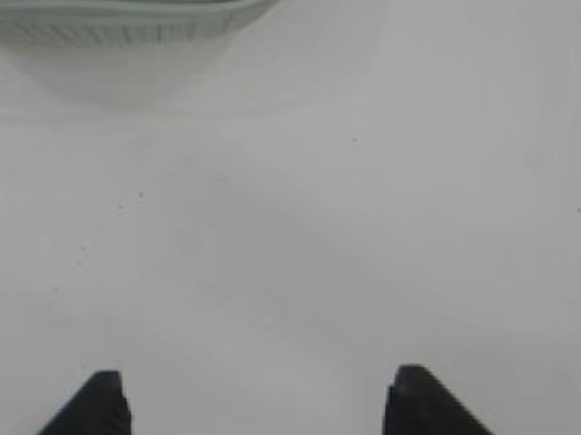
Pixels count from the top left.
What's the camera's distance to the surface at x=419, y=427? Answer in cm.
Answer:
About 10 cm.
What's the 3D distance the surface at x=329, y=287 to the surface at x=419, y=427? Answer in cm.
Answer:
roughly 23 cm
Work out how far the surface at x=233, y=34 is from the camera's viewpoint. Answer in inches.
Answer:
I'd say 13 in.
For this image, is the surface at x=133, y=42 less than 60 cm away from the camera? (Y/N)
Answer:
Y
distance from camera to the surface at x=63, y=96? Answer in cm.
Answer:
Depth: 31 cm.
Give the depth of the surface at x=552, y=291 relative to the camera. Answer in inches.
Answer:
Estimated at 13 in.
